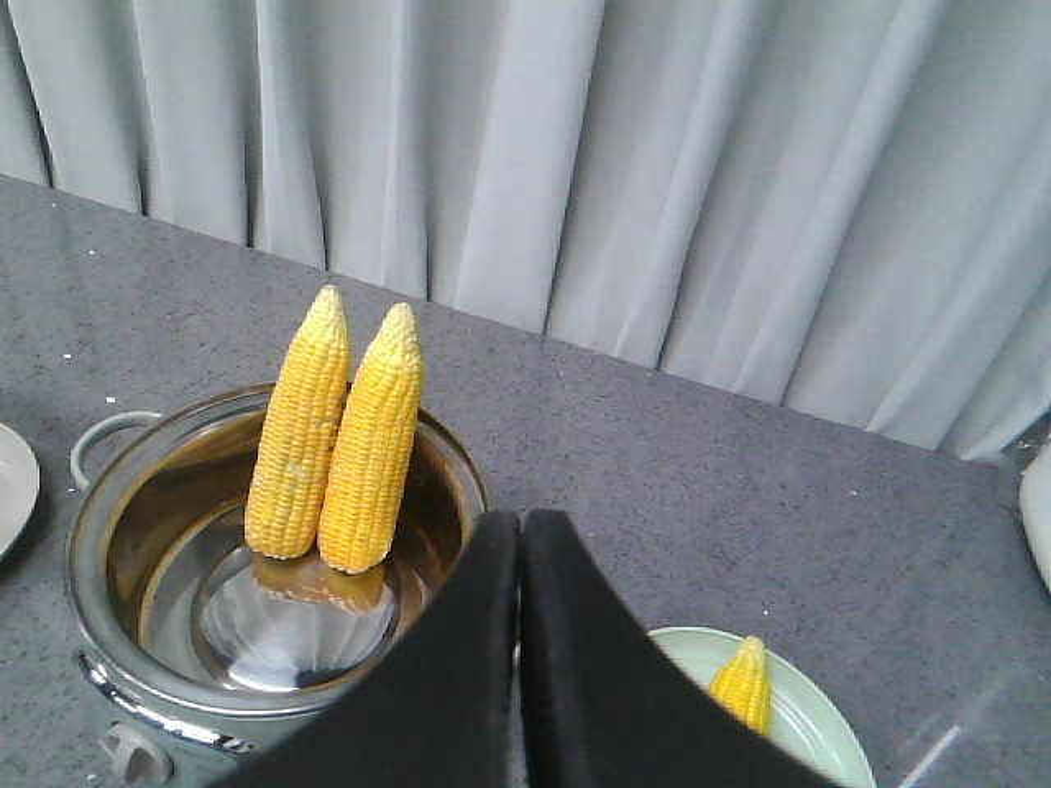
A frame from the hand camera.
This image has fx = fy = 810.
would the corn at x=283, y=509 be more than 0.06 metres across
Nope.
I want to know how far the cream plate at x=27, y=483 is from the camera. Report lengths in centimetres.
About 60.0 centimetres.
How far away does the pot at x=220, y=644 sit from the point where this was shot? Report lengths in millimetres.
About 501 millimetres.
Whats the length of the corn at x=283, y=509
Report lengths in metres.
About 0.179 metres.
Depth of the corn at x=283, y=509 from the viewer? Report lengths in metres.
About 0.521 metres.
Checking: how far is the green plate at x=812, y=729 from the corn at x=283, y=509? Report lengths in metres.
About 0.370 metres.
